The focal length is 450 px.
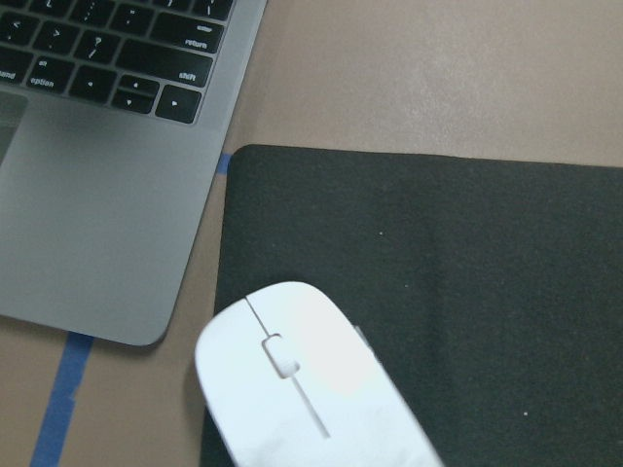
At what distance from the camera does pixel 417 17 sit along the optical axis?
0.23 m

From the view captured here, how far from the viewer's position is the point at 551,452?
175mm

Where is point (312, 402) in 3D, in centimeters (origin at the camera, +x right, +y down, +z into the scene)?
(0.1, 5.7, 15.4)

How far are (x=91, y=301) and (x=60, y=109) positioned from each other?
8.6 centimetres

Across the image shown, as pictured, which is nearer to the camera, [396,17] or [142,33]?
[142,33]

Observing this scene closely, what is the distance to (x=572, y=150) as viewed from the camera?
0.703 feet

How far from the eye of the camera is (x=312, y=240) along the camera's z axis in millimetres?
193

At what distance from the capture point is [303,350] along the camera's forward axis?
16.1cm

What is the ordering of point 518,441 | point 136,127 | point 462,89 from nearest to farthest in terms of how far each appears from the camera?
point 518,441
point 136,127
point 462,89

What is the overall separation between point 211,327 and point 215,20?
14.4 centimetres

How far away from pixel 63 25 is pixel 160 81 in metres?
0.05

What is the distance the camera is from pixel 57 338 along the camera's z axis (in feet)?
0.57

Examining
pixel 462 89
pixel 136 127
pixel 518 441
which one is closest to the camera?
pixel 518 441

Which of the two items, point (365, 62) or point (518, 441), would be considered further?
point (365, 62)

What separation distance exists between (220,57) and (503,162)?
14.0 cm

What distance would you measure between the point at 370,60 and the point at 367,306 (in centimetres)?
12.0

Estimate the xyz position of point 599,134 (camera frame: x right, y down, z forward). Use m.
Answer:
(0.139, -0.049, 0.218)

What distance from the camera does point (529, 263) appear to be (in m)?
0.20

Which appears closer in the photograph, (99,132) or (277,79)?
(99,132)

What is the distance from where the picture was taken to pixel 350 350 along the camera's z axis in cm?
16.3

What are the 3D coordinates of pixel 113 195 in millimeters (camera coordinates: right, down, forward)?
(-82, -17, 187)

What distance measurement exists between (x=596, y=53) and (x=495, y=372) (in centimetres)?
17.3

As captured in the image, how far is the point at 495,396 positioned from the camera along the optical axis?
0.18 meters
